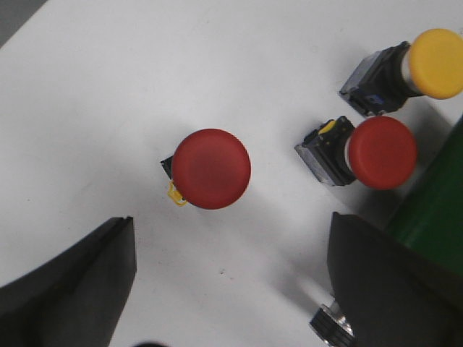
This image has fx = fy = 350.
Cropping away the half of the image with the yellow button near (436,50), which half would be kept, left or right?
left
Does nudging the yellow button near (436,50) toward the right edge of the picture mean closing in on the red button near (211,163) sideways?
no
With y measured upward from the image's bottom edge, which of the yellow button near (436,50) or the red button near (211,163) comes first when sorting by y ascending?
the red button
